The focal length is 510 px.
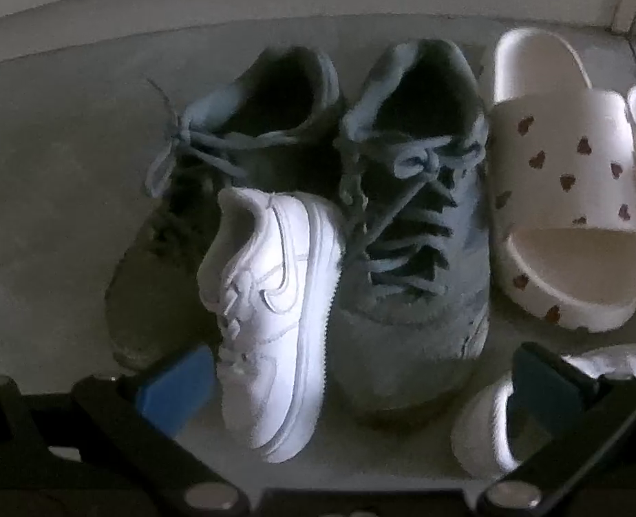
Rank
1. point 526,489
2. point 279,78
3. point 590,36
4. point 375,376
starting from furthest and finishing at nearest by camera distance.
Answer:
1. point 590,36
2. point 279,78
3. point 375,376
4. point 526,489

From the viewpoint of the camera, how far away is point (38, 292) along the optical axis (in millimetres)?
374

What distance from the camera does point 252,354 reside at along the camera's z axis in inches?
10.52

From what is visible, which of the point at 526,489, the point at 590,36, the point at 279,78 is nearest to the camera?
the point at 526,489

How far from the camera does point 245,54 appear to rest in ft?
1.43

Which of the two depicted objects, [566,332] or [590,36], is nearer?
[566,332]

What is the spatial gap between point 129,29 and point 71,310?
11.74 inches

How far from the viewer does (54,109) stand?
0.46 meters

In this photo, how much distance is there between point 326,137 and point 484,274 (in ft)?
0.42

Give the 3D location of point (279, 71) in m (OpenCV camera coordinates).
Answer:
(-0.029, -0.131, 0.340)

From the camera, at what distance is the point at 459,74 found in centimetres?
31.0

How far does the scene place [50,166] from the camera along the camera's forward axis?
427mm

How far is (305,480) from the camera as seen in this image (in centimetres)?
29.3

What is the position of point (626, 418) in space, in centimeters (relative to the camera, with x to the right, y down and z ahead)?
(5.3, 3.0, 7.4)

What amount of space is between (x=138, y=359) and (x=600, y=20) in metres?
0.49

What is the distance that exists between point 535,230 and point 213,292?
0.642 ft

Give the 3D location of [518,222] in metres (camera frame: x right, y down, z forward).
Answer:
(0.124, -0.022, 0.297)

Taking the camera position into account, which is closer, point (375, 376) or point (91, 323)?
point (375, 376)

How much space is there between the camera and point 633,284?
277 millimetres

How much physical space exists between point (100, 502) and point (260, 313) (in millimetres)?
203

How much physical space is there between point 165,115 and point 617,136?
0.36 metres

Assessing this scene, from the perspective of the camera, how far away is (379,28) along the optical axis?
0.42m

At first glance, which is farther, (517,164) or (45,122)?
(45,122)
